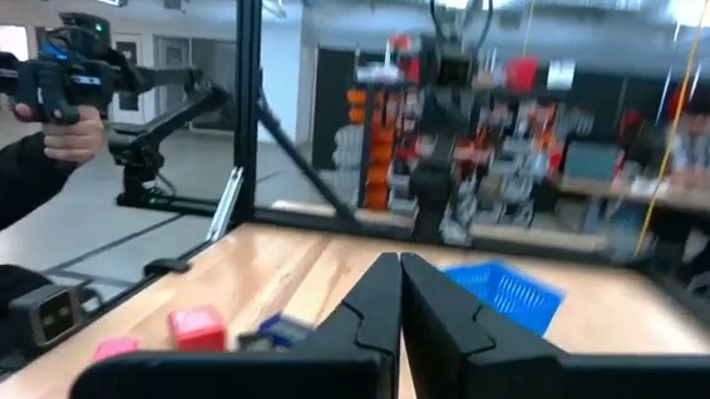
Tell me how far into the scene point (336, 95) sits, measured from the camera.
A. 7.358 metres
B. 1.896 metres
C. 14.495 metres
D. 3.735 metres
D. 3.735 metres
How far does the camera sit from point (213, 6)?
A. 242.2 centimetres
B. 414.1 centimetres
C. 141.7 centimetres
B. 414.1 centimetres
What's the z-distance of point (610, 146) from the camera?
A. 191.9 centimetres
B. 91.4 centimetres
A. 191.9 centimetres
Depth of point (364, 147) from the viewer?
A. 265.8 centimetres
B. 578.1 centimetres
A. 265.8 centimetres
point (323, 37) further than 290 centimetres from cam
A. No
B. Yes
B. Yes
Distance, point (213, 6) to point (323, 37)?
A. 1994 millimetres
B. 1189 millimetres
B. 1189 millimetres
